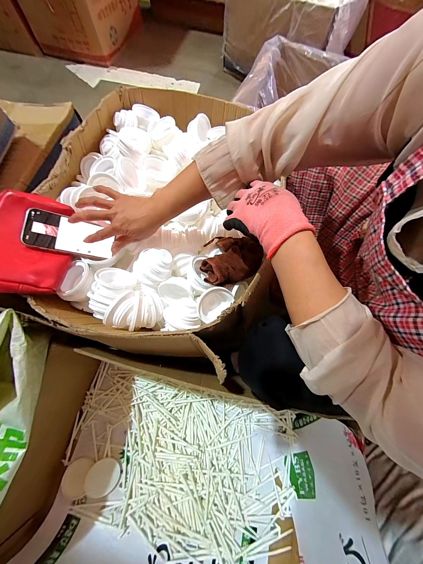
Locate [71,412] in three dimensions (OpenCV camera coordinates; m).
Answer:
(-0.406, 0.377, 0.572)

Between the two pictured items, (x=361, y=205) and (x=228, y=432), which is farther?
(x=228, y=432)

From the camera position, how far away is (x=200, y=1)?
1.228 m

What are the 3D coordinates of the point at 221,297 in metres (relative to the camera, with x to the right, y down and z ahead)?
(0.020, 0.030, 0.397)

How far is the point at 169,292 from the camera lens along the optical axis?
0.438 m

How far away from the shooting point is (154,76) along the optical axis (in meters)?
1.122

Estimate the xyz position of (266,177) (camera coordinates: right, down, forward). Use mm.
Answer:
(92, -177, 333)

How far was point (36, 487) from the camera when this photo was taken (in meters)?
0.495

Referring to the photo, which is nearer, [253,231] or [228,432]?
[253,231]

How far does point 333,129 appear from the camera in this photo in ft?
0.738

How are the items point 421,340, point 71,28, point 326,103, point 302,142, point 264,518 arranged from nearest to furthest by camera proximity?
point 421,340 → point 326,103 → point 302,142 → point 264,518 → point 71,28

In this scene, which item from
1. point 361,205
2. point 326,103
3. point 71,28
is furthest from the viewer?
point 71,28

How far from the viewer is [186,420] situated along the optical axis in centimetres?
58.8

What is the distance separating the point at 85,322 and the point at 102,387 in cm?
36.0

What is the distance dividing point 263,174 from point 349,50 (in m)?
1.733

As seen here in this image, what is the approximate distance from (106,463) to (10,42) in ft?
6.411

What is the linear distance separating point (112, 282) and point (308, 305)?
0.369m

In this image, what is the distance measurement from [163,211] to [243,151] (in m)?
0.162

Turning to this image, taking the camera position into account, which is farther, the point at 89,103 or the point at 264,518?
the point at 89,103

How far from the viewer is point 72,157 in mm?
467

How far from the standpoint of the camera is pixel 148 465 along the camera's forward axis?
21.54 inches

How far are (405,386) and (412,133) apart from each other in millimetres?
228

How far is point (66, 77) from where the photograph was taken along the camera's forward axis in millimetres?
1091
